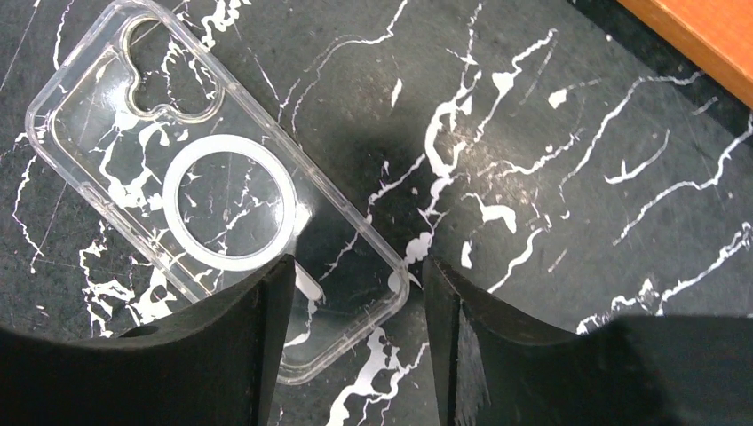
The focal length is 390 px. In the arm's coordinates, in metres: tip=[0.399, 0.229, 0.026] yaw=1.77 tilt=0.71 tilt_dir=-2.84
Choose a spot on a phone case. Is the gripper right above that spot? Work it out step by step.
Phone case: pixel (212, 203)
Going straight down, the gripper lands at: (359, 256)
Offset right in the picture ≈ -0.060 m
Offset up in the picture ≈ 0.022 m
Picture right, in the arm's axes = (cos(yaw), sin(yaw)) = (cos(1.77), sin(1.77)) = (-0.198, 0.980)
Picture up, in the arm's axes = (-sin(yaw), cos(yaw)) = (-0.980, -0.198)
Move = offset right · picture right + offset up · picture up = -0.060 · (-0.198, 0.980) + 0.022 · (-0.980, -0.198) = (-0.010, -0.063) m
New position = tip + move = (0.399, 0.229) + (-0.010, -0.063) = (0.389, 0.166) m
Distance to move = √((-0.010)² + (-0.063)²) = 0.064 m
Lined up (within 0.02 m)? 0.064 ≥ 0.02, so no
